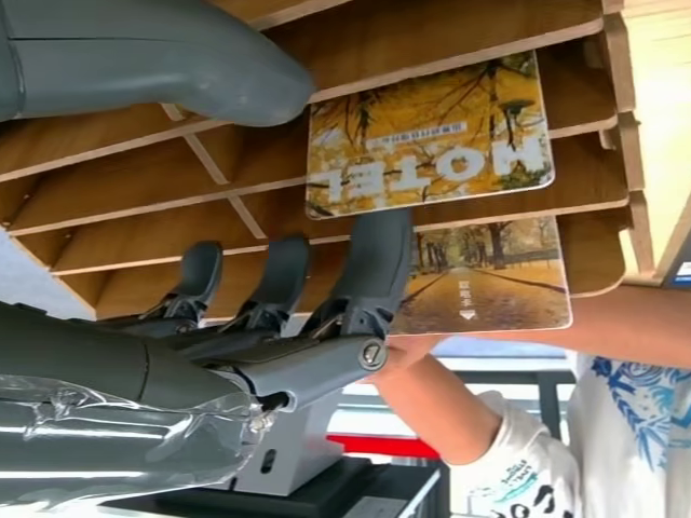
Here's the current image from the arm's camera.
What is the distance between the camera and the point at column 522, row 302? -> about 16 cm
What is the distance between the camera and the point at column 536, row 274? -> about 16 cm
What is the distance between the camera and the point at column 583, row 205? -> about 14 cm
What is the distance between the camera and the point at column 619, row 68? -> about 12 cm
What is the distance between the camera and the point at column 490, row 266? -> about 17 cm
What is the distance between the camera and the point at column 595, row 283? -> about 17 cm
